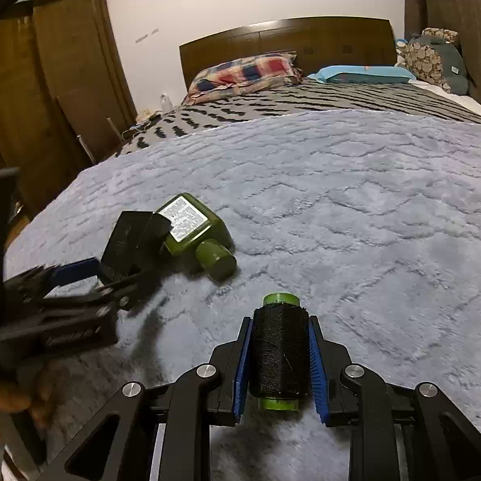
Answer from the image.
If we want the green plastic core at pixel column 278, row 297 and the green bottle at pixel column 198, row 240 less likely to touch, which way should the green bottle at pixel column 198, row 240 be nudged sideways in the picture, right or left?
left

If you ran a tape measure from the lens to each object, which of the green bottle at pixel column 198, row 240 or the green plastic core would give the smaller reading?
the green plastic core

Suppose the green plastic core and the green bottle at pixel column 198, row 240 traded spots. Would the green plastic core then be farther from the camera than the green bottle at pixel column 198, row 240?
yes

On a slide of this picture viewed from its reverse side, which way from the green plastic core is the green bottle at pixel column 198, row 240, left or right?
right

